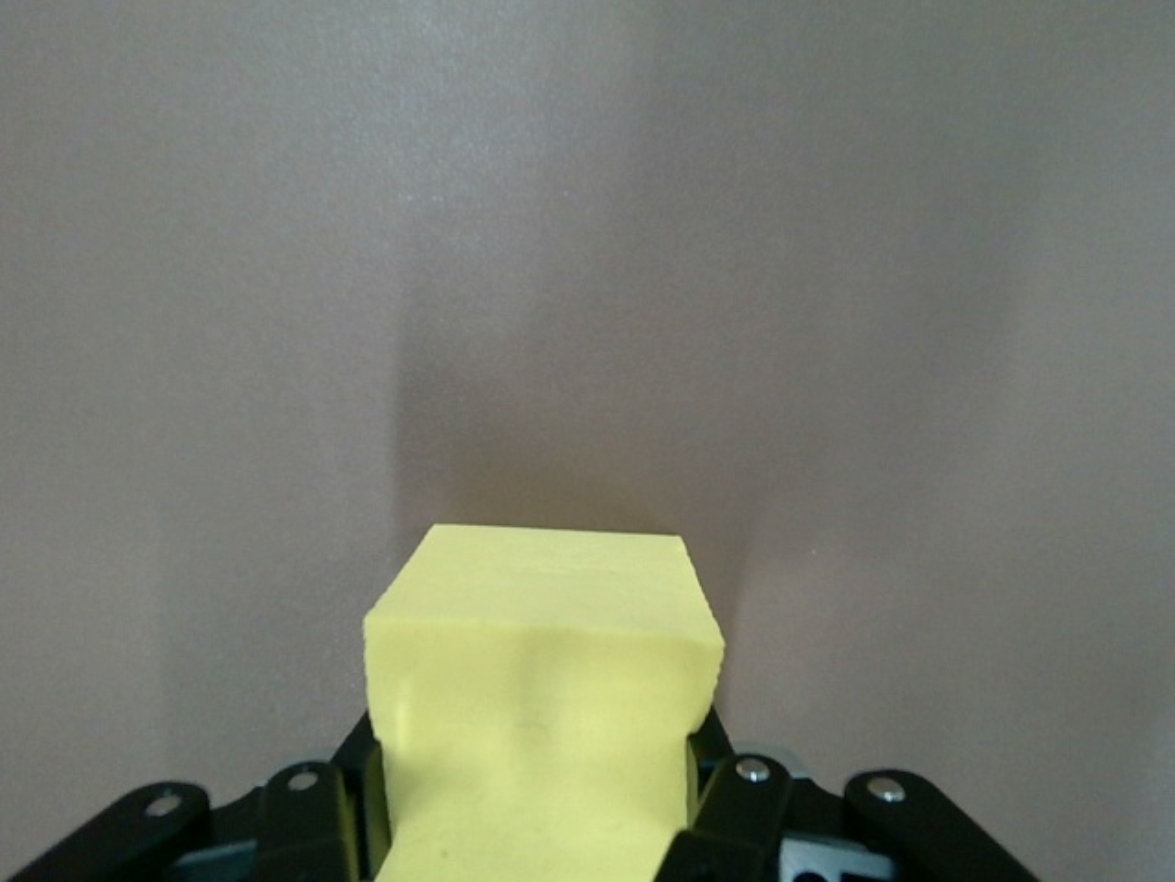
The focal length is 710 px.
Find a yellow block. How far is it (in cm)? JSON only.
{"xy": [544, 662], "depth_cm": 11.6}
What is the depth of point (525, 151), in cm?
16.8
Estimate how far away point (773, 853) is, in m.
0.094
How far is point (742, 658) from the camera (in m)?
0.188
